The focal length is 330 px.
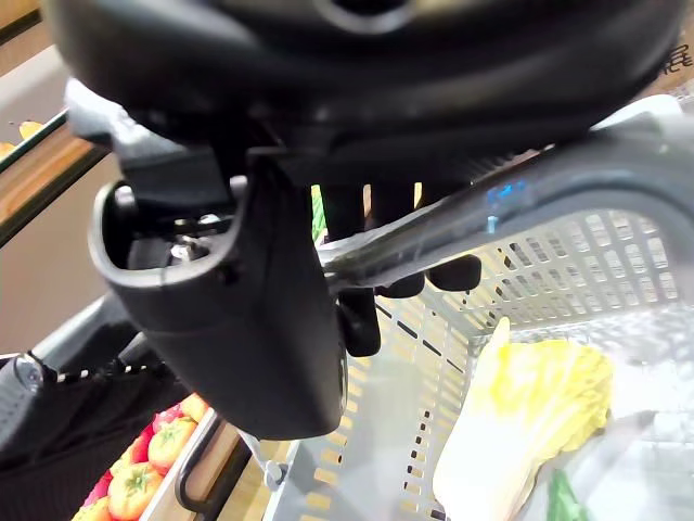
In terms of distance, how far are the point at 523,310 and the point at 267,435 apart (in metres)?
0.288

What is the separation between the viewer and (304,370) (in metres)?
0.074

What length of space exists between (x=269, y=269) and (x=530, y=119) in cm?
4.8

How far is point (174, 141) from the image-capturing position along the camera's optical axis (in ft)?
0.171

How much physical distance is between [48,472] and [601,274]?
349 millimetres

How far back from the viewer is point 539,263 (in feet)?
0.885

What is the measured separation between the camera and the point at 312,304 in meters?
0.072

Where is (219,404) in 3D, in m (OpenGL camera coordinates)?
(-0.031, -0.032, -0.075)

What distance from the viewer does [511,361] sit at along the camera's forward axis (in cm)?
28.4

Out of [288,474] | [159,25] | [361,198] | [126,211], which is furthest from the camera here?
[288,474]

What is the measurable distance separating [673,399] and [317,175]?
0.305 meters

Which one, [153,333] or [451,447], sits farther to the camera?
[451,447]

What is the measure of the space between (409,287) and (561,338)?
27.1 cm

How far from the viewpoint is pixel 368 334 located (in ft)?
0.394

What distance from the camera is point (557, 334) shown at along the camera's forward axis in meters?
0.328

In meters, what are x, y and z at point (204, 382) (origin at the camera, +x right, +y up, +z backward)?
(-0.031, -0.024, -0.068)

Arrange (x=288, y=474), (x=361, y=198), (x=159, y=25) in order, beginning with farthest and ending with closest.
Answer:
1. (x=288, y=474)
2. (x=361, y=198)
3. (x=159, y=25)

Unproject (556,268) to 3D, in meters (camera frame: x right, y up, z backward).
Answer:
(0.161, -0.003, -0.266)

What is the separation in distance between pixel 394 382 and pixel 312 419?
0.237 meters

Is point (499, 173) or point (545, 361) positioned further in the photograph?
point (545, 361)

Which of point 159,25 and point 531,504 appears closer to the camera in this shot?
point 159,25

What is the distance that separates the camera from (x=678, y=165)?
0.160ft

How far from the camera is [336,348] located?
91mm
